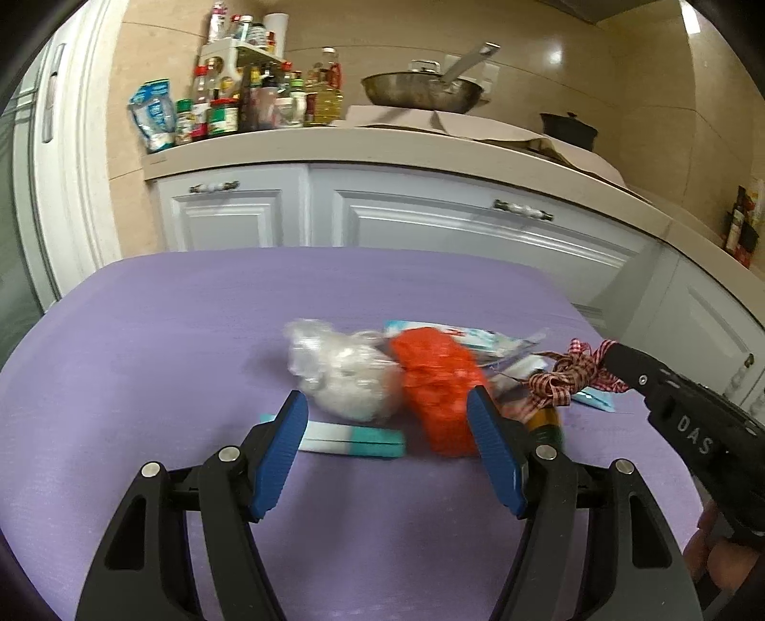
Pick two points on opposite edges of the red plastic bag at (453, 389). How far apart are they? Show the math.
Real span ≈ 4.8 cm
Edge pixels: (406, 402), (487, 380)
Apparent span = √((487 - 406)² + (402 - 380)²) = 84 px
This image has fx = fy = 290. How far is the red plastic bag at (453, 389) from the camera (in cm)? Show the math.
Distance = focal length · real span / apparent span = 290 · 4.8 / 84 = 16.6 cm
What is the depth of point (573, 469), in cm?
6.2
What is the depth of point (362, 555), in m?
0.110
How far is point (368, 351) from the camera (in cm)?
18.5
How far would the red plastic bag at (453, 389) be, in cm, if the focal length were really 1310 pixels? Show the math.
Distance = focal length · real span / apparent span = 1310 · 4.8 / 84 = 74.9 cm
